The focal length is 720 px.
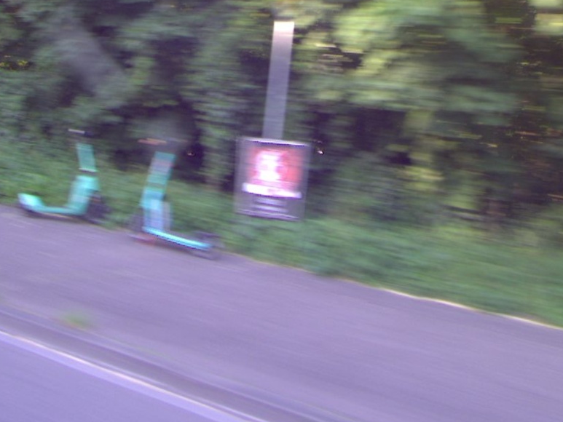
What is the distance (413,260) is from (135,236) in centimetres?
317

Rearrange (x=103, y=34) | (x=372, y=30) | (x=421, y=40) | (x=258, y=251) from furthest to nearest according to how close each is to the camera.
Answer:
1. (x=103, y=34)
2. (x=421, y=40)
3. (x=258, y=251)
4. (x=372, y=30)

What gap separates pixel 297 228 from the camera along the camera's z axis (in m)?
8.27

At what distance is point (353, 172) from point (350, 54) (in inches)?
58.6

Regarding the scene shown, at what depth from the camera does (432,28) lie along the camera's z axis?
7155 millimetres

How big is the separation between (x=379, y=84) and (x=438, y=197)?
5.94ft

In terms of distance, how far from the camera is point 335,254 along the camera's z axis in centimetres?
778

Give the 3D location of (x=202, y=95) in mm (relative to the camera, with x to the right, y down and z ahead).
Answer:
(-1146, -1600, 10204)

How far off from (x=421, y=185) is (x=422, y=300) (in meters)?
2.79

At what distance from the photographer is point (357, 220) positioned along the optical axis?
886cm

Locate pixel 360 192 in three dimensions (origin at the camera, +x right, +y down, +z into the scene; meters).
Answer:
(1.00, -0.23, 9.22)

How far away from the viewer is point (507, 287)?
709 cm

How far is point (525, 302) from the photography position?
22.7 ft

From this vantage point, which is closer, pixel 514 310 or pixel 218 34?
pixel 514 310

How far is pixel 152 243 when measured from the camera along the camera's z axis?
8370 millimetres

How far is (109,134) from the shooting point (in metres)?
11.8

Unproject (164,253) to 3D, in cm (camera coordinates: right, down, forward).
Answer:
(-130, 45, 800)

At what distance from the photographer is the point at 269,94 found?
9.67 meters

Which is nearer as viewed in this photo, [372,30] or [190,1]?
[372,30]

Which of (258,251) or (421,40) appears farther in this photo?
(421,40)

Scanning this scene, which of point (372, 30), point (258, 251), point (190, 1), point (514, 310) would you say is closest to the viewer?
point (514, 310)

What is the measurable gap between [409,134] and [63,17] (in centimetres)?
536

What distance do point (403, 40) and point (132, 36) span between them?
3.92m
